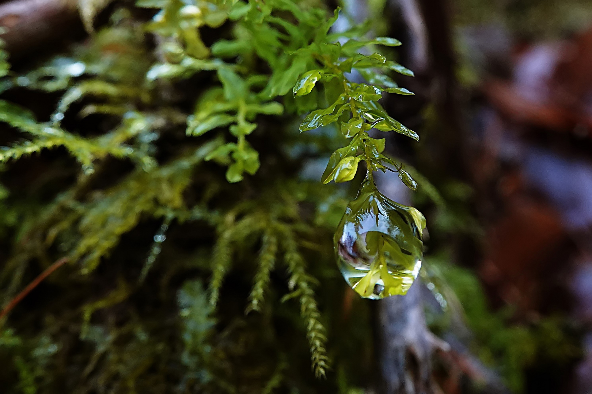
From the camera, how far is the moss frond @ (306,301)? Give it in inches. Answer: 1.2
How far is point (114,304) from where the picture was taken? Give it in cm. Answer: 3.6
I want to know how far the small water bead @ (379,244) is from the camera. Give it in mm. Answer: 23
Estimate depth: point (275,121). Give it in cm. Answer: 4.2
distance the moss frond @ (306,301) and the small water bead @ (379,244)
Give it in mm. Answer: 8
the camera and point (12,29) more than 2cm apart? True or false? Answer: True.
